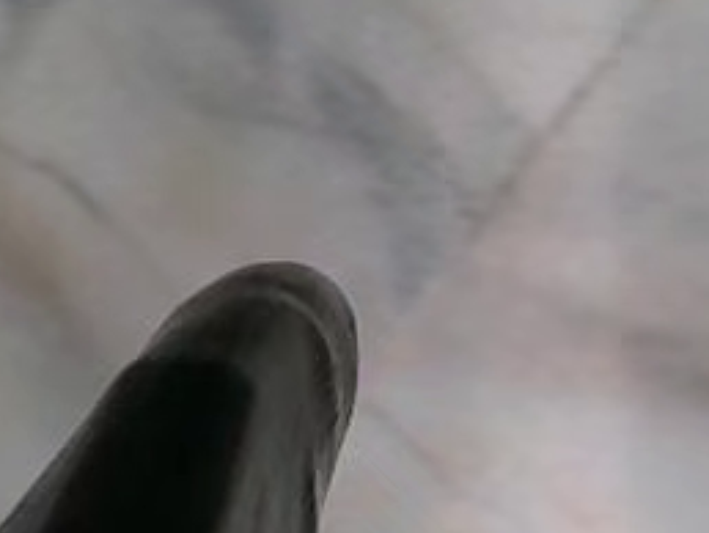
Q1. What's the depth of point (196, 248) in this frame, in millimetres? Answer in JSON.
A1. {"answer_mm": 662}

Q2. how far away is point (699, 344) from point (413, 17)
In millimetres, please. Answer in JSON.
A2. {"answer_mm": 257}

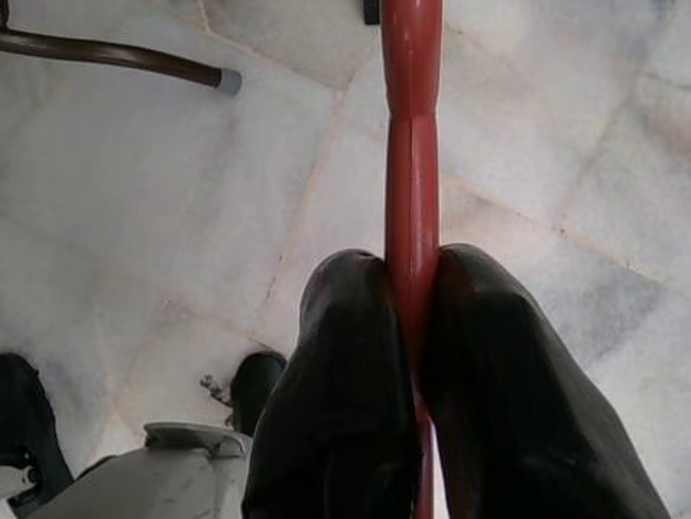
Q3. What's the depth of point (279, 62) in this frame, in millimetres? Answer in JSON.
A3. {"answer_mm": 648}

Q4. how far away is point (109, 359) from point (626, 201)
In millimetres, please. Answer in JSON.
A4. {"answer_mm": 598}

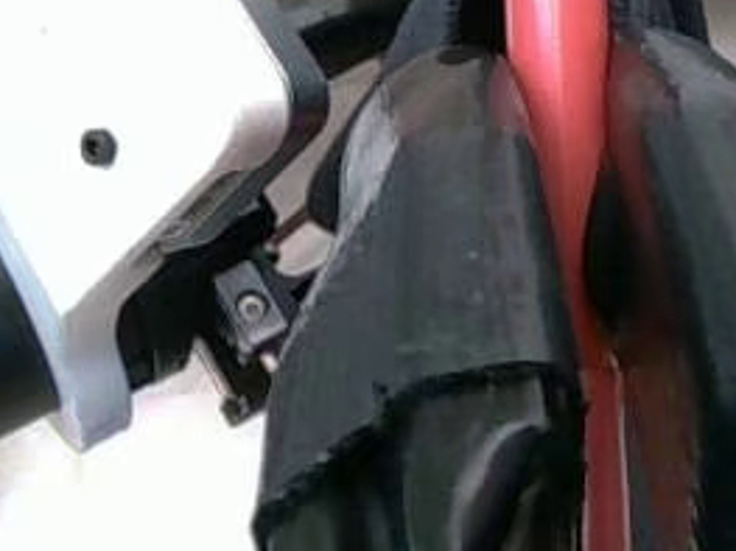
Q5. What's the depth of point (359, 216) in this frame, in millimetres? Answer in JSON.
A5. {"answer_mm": 75}

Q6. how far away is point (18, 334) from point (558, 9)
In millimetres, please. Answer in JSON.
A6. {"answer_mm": 136}

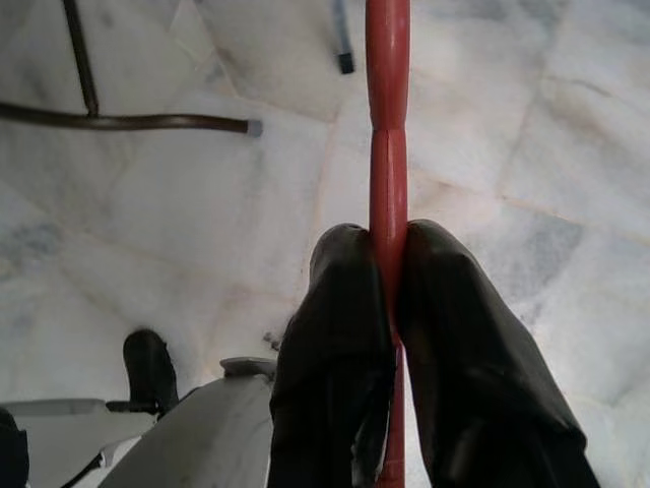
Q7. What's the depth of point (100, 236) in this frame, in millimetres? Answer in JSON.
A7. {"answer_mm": 666}

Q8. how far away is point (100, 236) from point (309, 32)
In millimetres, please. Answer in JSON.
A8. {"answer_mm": 475}

